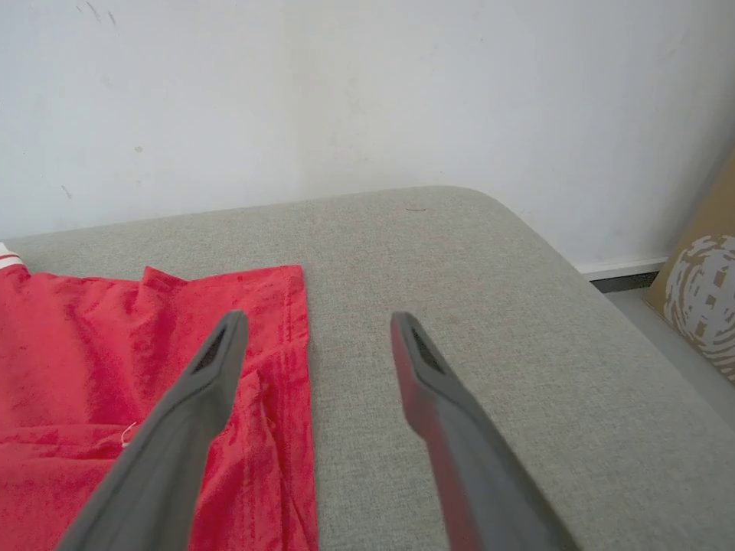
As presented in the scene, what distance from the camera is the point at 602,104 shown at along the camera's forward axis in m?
0.582

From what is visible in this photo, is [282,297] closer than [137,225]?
Yes

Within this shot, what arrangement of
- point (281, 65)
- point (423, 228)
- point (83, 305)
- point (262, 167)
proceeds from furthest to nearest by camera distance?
point (262, 167), point (281, 65), point (423, 228), point (83, 305)

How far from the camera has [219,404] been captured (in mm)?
79

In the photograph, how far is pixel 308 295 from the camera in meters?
0.293

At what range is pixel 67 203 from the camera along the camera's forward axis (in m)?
0.502

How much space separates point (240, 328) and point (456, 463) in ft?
0.189

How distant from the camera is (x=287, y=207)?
1.404ft

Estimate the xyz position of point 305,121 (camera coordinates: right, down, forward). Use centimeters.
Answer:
(-8.5, -21.0, 50.6)

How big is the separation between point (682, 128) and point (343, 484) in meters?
0.754

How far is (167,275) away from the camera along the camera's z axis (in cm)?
28.7

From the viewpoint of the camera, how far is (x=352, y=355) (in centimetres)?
24.9

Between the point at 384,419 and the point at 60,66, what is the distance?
0.535 metres

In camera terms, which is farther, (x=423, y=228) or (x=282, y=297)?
(x=423, y=228)

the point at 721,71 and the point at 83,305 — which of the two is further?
the point at 721,71

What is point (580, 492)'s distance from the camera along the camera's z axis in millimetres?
201

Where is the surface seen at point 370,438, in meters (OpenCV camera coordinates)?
(0.001, 0.090, 0.209)

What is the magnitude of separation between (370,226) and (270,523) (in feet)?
0.917

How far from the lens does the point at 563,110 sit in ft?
1.891

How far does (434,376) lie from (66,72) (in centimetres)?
56.4

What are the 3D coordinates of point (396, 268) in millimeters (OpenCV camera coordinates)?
(24, -6, 329)

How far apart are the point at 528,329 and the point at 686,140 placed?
1.966 feet

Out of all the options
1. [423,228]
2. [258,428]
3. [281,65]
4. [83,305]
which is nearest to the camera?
[258,428]
